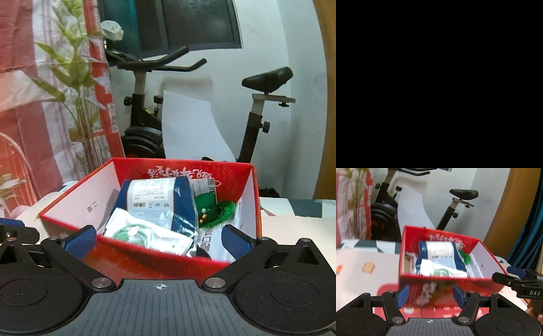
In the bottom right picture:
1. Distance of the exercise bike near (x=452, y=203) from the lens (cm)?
89.8 centimetres
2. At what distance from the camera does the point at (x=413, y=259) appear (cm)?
36.7 centimetres
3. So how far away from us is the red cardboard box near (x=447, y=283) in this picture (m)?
0.220 metres
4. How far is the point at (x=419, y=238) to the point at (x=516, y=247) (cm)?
91.3 centimetres
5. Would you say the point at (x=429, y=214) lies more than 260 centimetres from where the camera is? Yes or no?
no
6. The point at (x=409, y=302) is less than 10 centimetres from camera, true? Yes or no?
no
